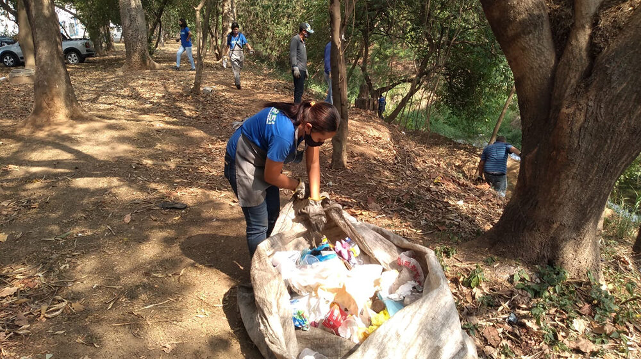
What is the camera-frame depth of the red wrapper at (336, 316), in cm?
240.2
